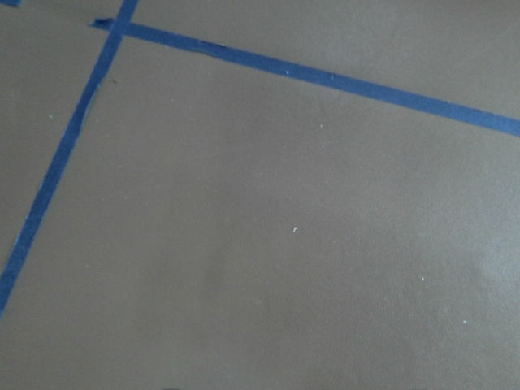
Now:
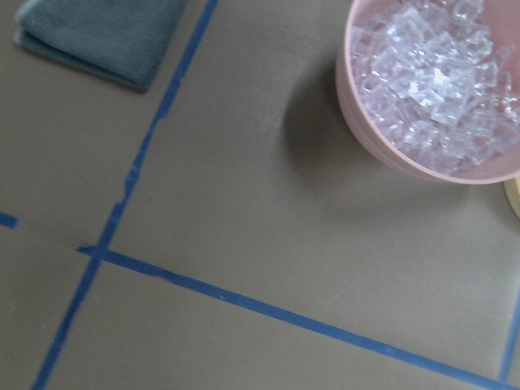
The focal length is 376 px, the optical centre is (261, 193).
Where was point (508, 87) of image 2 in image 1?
out of view
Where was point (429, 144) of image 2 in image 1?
out of view
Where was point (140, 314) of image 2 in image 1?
[176, 98]
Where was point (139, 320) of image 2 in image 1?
[174, 106]
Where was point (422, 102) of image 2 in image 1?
out of view
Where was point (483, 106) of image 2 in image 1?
out of view
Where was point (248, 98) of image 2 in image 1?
out of view
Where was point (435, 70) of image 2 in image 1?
out of view
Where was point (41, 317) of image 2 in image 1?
[47, 106]
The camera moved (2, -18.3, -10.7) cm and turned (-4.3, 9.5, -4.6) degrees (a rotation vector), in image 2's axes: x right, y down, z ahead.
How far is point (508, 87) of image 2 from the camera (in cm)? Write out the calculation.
Match in image 1: out of view, so can't triangulate
Estimated depth: about 33.3 cm
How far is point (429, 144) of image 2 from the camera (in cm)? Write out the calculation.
Match in image 1: out of view, so can't triangulate
Estimated depth: about 32.0 cm
